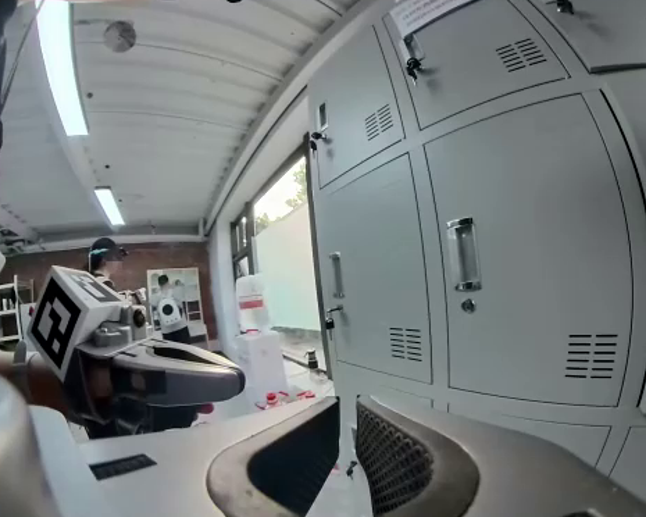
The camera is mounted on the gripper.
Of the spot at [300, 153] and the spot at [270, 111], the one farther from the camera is the spot at [300, 153].
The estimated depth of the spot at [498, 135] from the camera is 0.23 meters.
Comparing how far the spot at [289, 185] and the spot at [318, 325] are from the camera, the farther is the spot at [289, 185].
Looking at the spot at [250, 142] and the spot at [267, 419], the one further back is the spot at [250, 142].
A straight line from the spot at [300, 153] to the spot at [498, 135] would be 2.15 meters long.
